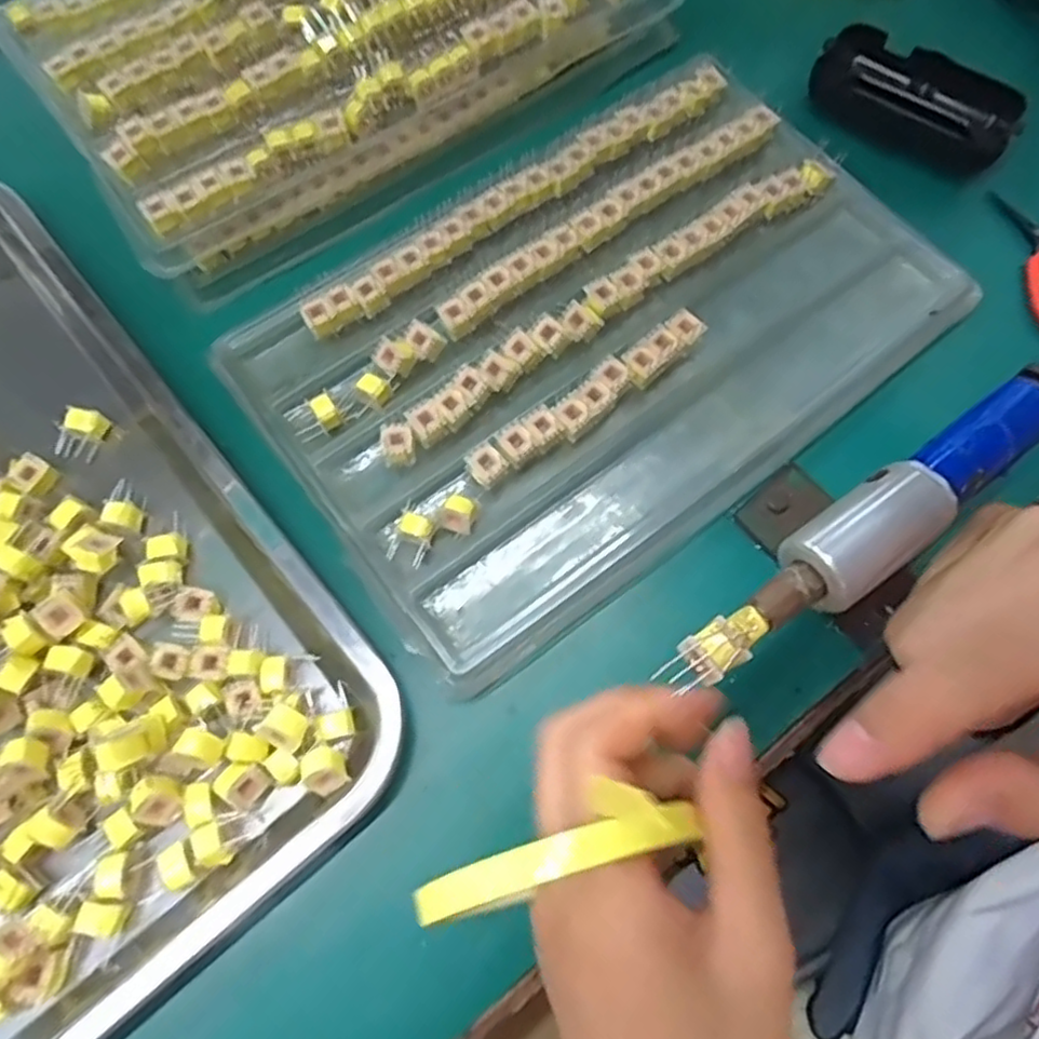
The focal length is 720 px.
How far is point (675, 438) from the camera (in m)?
0.338
